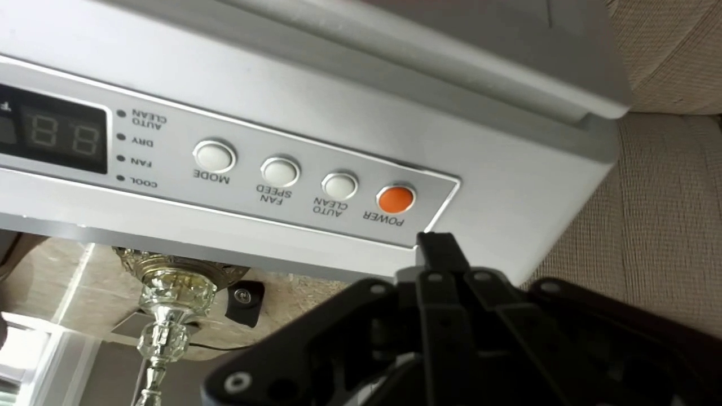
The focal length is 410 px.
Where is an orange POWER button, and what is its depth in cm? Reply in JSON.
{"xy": [395, 200], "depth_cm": 18.3}
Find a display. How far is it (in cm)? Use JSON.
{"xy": [56, 132], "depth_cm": 14.6}
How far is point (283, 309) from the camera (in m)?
0.912
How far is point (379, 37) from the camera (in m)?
0.149
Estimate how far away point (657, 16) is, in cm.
53.4
